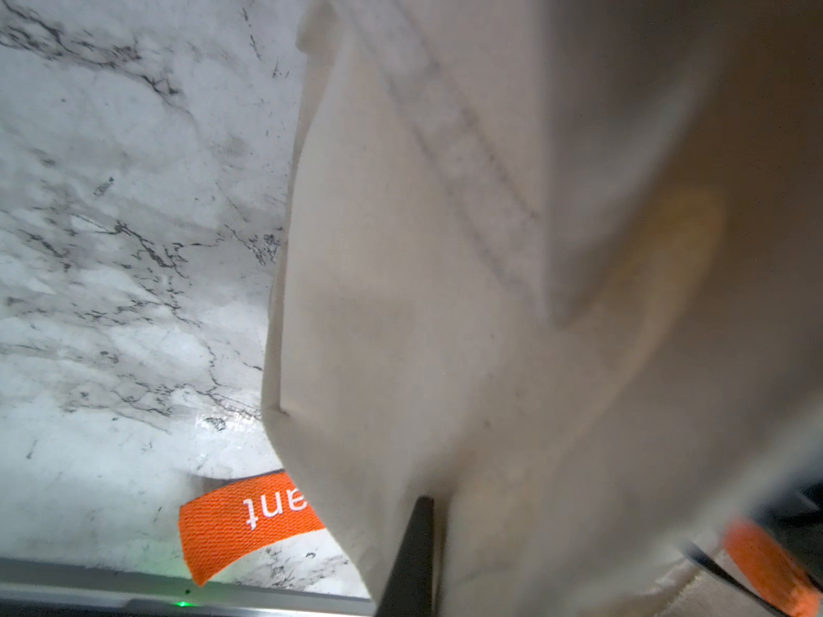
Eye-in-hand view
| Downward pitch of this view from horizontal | 76° |
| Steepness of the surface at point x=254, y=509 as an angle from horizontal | 6° |
